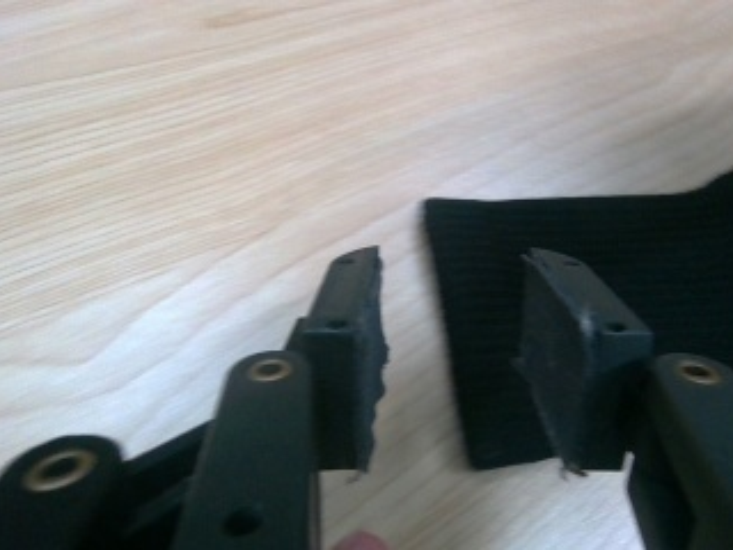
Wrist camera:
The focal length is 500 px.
the cloth at 724,264 depth estimate (m): 0.143
excess range of the spot at pixel 271,287 relative to the spot at pixel 351,283 (m): 0.054
measured depth of the spot at pixel 521,438 (m): 0.110
real distance the cloth at 724,264 to the spot at pixel 351,283 (m): 0.126
